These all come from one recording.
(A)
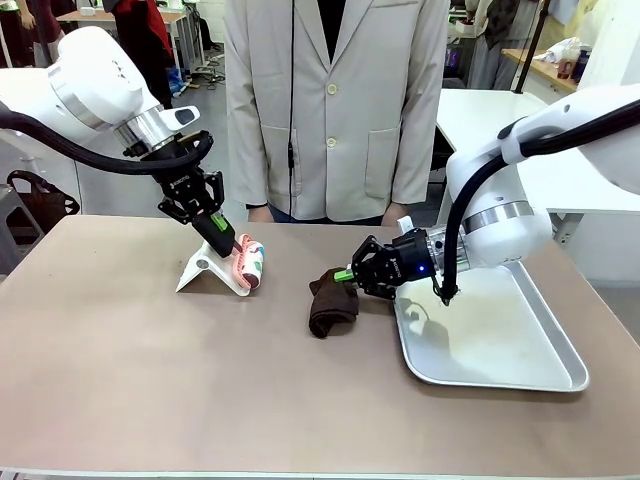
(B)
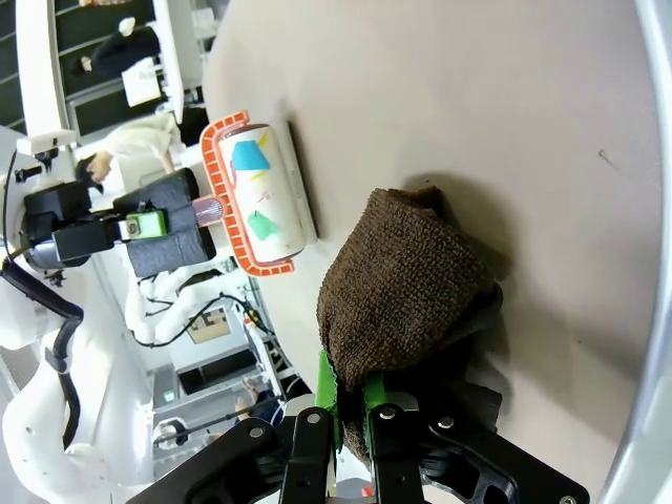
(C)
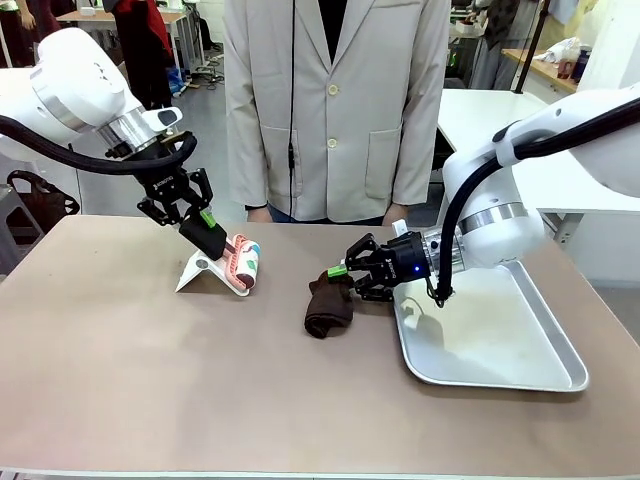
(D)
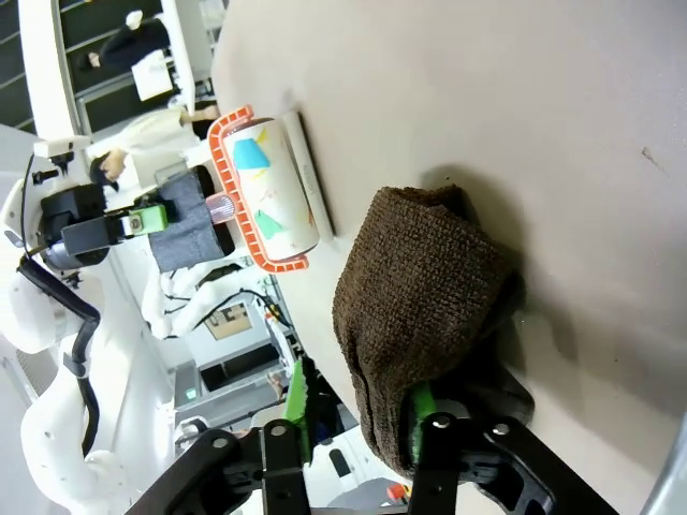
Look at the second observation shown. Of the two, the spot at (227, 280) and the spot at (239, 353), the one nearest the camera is the spot at (227, 280).
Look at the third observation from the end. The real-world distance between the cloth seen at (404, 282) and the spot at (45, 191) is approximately 0.4 m.
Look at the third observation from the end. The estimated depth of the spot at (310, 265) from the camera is 0.4 m.
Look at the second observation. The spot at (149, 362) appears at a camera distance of 4.9 m.
